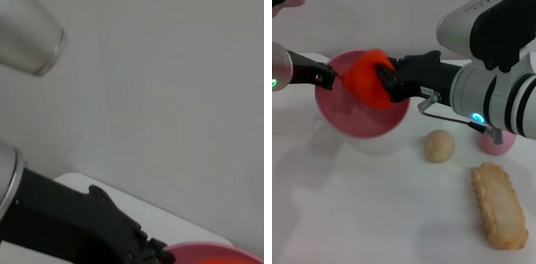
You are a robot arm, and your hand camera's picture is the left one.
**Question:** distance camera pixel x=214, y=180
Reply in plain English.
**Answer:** Maybe 52.7 cm.

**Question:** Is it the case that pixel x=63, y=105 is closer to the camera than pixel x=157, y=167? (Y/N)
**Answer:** N

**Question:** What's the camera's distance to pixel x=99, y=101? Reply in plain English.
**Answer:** Looks like 63.8 cm.

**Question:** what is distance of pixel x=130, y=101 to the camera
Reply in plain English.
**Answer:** It's 58.7 cm away.

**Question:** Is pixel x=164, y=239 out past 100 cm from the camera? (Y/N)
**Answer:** N

